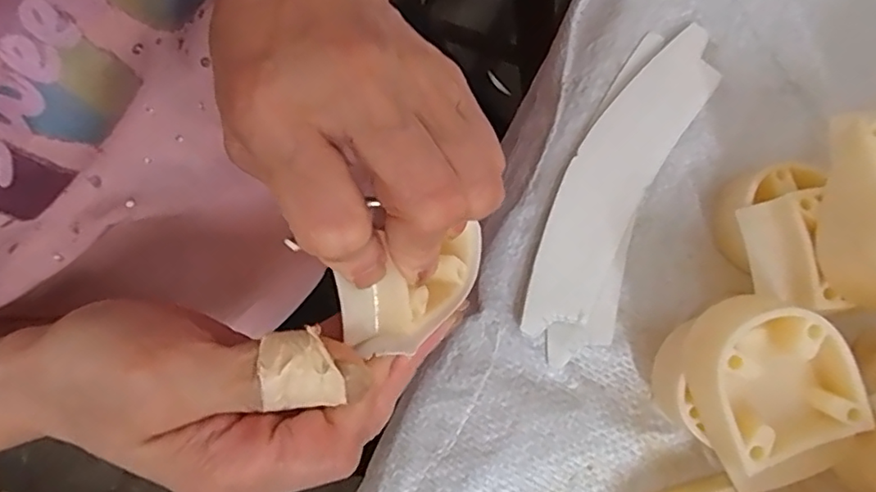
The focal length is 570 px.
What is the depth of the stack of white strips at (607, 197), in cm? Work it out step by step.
Edges: (693, 23), (552, 366)
True span ≈ 16.3 cm
Apparent span = √((693 - 552)² + (366 - 23)²) = 371 px
Distance = focal length · true span / apparent span = 570 · 16.3 / 371 = 25.0 cm
